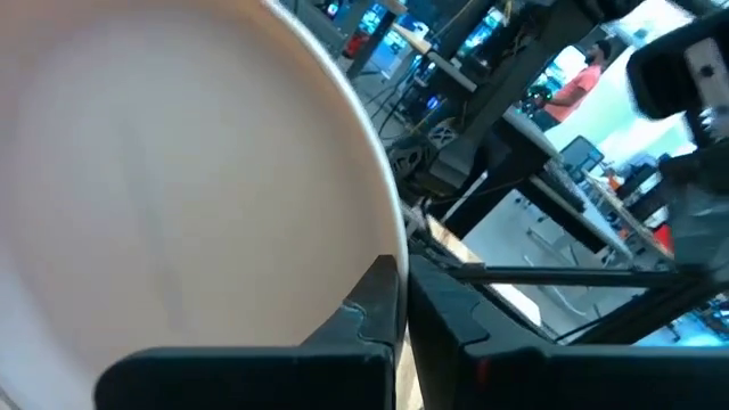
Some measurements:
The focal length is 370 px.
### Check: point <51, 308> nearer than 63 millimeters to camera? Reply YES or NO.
NO

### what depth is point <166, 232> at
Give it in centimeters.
about 13.7 centimeters

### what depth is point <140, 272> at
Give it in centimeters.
about 14.1 centimeters

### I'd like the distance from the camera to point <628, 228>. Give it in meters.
about 2.836 meters

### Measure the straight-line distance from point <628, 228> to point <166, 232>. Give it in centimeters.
about 341.9 centimeters

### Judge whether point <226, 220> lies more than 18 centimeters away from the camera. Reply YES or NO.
NO

